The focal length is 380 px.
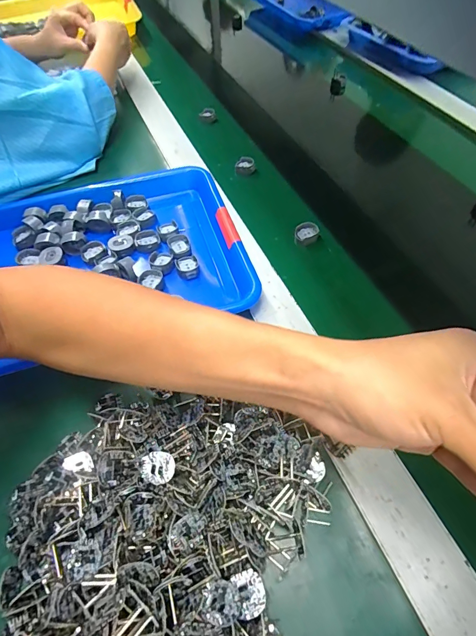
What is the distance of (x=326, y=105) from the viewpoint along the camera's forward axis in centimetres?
124.0

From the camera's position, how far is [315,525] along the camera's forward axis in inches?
10.84

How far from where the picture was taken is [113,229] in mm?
457

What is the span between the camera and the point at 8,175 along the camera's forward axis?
1.658 ft

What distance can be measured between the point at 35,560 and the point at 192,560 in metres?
0.110

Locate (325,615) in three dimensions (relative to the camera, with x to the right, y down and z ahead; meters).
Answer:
(0.056, 0.191, 0.242)

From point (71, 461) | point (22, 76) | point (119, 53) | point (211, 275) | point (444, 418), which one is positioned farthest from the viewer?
point (119, 53)

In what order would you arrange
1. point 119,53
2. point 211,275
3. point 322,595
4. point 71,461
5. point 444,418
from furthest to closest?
point 119,53 > point 211,275 > point 71,461 > point 322,595 > point 444,418

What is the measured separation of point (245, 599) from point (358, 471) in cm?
12.2

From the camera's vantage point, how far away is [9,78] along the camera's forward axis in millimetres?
467

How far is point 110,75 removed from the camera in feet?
2.160

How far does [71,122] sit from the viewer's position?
51.3cm

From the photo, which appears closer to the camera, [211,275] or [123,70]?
[211,275]

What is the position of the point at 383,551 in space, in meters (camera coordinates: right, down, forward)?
(0.101, 0.162, 0.261)

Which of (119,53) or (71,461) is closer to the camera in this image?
(71,461)

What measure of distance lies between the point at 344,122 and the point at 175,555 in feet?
4.357

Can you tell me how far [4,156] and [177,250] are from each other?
28.9cm

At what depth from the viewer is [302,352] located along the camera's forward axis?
20.7 centimetres

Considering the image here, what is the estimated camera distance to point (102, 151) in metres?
0.570

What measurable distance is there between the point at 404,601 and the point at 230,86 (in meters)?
1.407

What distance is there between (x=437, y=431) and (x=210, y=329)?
0.131m

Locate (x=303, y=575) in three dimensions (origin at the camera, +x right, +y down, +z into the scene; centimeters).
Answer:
(4.5, 17.6, 25.7)

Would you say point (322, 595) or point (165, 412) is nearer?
point (322, 595)
